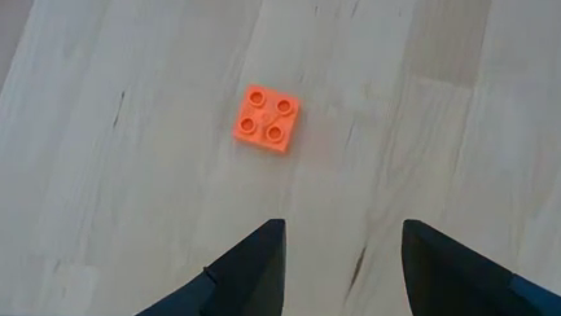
depth at the spot at pixel x=242, y=266 - 0.079 m
the spot at pixel x=242, y=266 to the spot at pixel x=399, y=279 straight line - 0.183 m
the spot at pixel x=402, y=43 depth (from camera) - 0.260 m
the spot at pixel x=399, y=279 observed depth - 0.237 m
distance camera to the spot at pixel x=148, y=240 - 0.247 m
the spot at pixel x=153, y=36 distance to camera - 0.267 m
